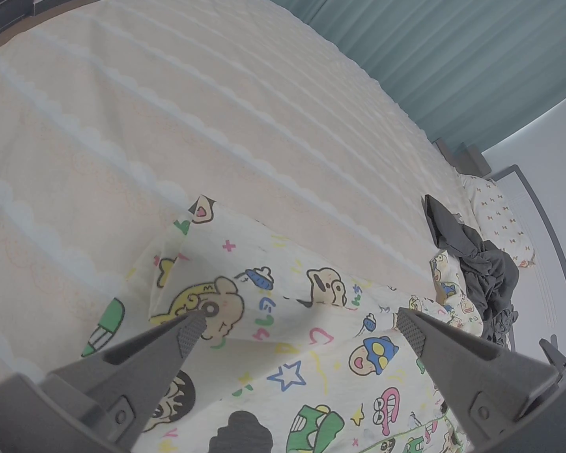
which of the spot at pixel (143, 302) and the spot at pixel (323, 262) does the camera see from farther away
spot at pixel (323, 262)

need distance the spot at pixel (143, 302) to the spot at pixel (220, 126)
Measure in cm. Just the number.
17.2

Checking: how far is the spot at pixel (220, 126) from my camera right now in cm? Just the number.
19.3

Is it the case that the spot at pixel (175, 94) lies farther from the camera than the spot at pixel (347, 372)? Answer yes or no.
Yes

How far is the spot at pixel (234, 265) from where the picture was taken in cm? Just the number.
12.6

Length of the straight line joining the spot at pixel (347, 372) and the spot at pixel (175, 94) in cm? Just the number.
31.4

